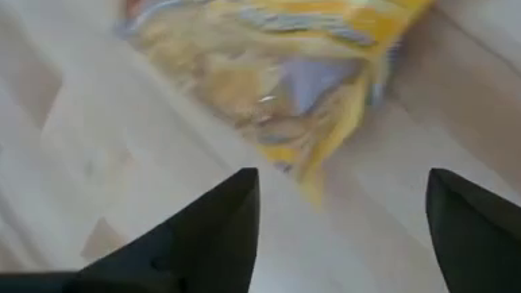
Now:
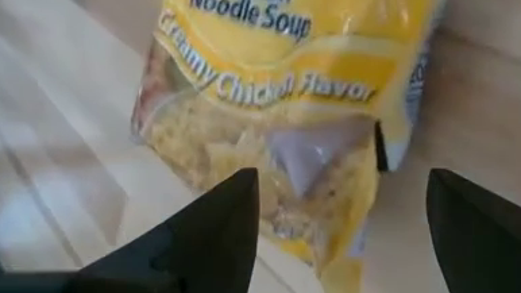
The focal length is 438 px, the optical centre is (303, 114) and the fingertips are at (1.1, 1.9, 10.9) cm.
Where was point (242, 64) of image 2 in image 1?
out of view
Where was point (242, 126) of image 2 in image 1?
[246, 44]
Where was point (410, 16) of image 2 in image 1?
out of view
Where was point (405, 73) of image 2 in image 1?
[399, 32]
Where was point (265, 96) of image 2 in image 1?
[274, 24]
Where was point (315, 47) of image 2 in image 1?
out of view
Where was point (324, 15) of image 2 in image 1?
out of view
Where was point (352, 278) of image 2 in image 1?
[322, 178]
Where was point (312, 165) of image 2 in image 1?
[316, 92]
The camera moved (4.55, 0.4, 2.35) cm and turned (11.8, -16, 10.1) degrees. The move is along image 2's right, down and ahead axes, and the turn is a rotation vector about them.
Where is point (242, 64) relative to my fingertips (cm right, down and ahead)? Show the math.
In image 1: out of view, so can't triangulate
Estimated depth ~ 15.2 cm
Right of the camera = (x - centre x) * depth / focal length = (242 - 303) * 15.2 / 438 = -2.1 cm
Down from the camera = (y - centre y) * depth / focal length = (64 - 114) * 15.2 / 438 = -1.7 cm
Offset = (right, down, depth) - fingertips = (-2.1, -1.7, 15.2) - (1.1, 1.9, 10.9) = (-3.2, -3.6, 4.3) cm
Would closing now pinch that exact spot? no
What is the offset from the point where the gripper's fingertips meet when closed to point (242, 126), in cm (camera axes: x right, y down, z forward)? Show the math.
In image 1: (246, 44)
Lens distortion: small
With the camera's turn undone = (246, 44) rotated by (-11.8, 16, -10.1) degrees = (366, 135)
Disparity in x = 366 - 242 = 124 px
Pixels from centre = 366 - 303 = 63 px
Depth = (focal length * move right - pixels from centre * move ahead) / disparity = (438 * 4.55 - 63 * 2.35) / 124 = (1992.9 - 148.05) / 124 = 1844.85 / 124 = 14.9 cm
Right of the camera = (x - centre x) * depth / focal length = (242 - 303) * 14.9 / 438 = -2.1 cm
Down from the camera = (y - centre y) * depth / focal length = (126 - 114) * 14.9 / 438 = 0.4 cm
Offset = (right, down, depth) - fingertips = (-2.1, 0.4, 14.9) - (1.1, 1.9, 10.9) = (-3.2, -1.5, 4.0) cm
Would closing now pinch that exact spot? no
